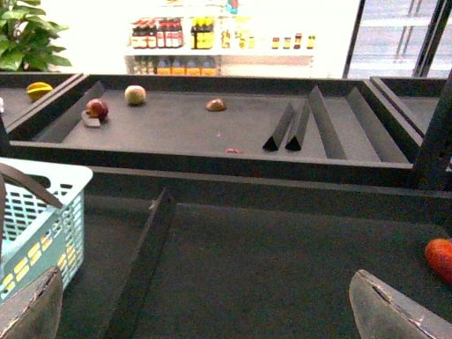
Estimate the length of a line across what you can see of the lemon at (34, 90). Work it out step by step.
Physical size ≈ 9.8 cm
Opposite edges: (28, 95), (46, 83)
Apparent size = √((46 - 28)² + (95 - 83)²) = 22 px
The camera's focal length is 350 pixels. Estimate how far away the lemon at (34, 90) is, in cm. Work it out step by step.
Distance from the camera = focal length × physical size / apparent size = 350 × 9.8 / 22 = 155.9 cm
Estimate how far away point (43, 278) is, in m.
0.090
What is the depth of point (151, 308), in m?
0.580
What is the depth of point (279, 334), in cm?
54.0
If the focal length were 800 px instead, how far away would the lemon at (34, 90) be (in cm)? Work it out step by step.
Distance from the camera = focal length × physical size / apparent size = 800 × 9.8 / 22 = 356.4 cm
